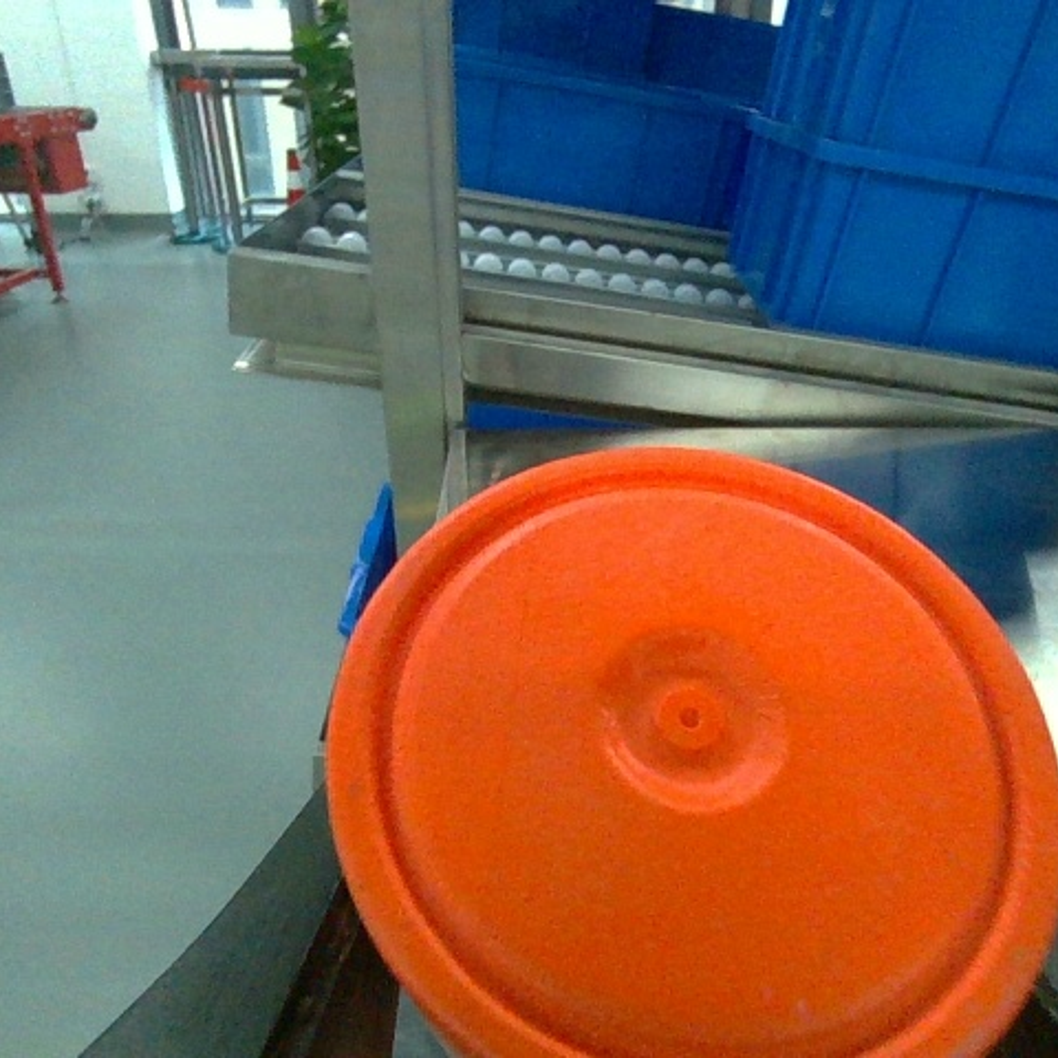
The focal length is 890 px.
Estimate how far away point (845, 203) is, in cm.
74.4
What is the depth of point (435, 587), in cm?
6.6
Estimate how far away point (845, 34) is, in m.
0.69
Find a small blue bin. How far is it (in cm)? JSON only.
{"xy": [541, 133], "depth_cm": 113.1}
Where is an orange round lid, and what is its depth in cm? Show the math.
Pixel: (693, 772)
Endpoints: (329, 753), (1052, 753)
Apparent span = 1052 - 329 = 723 px
Physical span ~ 5.3 cm
Distance = focal length * physical span / apparent span = 890 * 5.3 / 723 = 6.5 cm
